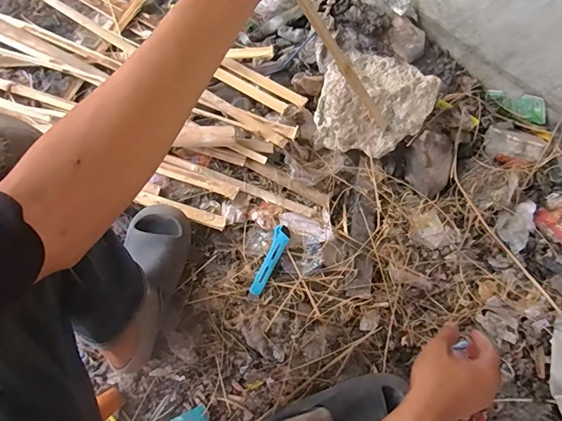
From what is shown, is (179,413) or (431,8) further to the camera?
(431,8)

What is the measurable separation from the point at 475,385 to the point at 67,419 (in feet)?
1.363

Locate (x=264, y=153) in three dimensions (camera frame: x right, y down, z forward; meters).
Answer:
(-0.034, -0.119, 0.807)

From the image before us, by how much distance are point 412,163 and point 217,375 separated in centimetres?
57.4

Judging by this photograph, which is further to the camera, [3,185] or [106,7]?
[106,7]

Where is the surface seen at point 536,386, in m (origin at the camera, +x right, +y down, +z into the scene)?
(0.474, 0.327, 0.720)

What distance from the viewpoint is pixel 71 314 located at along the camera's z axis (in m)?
0.505

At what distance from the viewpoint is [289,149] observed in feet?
2.643

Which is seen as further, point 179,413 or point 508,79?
point 508,79

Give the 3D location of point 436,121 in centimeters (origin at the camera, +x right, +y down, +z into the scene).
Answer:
(33.4, -19.1, 83.4)

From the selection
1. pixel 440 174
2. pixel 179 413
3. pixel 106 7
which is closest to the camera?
pixel 179 413

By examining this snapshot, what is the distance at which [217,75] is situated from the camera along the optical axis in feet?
2.781

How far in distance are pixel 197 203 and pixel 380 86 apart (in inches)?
16.99

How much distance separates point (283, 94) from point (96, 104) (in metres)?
0.584

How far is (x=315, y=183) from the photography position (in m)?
0.803

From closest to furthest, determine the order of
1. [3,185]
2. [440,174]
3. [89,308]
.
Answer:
1. [3,185]
2. [89,308]
3. [440,174]

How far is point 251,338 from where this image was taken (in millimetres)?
714

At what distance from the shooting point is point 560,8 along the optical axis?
643mm

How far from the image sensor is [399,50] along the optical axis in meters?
0.860

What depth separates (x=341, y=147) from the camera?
2.612 feet

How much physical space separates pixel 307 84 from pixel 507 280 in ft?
1.887

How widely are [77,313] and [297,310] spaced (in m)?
0.376

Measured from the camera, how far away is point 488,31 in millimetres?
766
